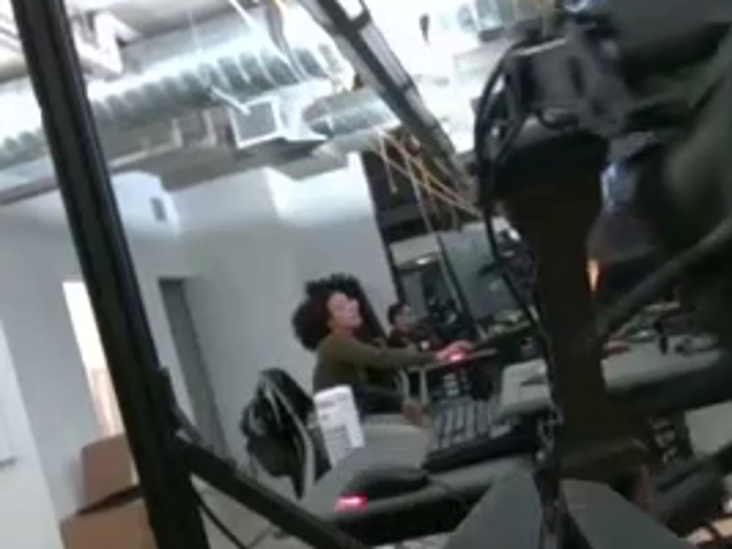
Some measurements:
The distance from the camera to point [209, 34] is 15 feet.
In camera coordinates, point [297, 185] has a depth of 17 feet.
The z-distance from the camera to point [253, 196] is 17 feet.
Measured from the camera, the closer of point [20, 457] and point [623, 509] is point [623, 509].
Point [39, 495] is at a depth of 16 feet.
